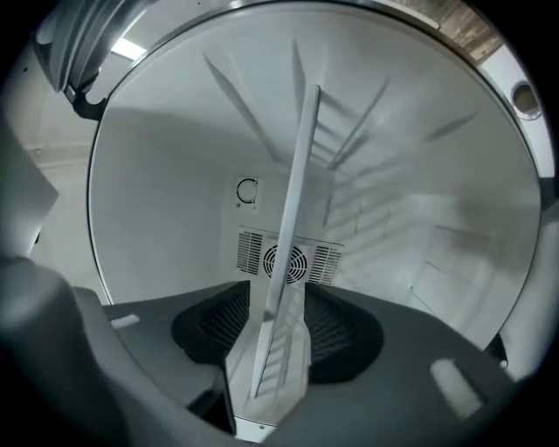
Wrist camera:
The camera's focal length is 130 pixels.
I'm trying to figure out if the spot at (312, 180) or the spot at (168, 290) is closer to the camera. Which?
the spot at (168, 290)
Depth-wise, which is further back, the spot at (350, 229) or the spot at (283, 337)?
the spot at (283, 337)
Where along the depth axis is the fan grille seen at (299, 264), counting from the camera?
9.4 inches
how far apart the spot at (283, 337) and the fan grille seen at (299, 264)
8.0 inches
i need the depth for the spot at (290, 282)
9.6 inches
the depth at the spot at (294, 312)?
9.9 inches
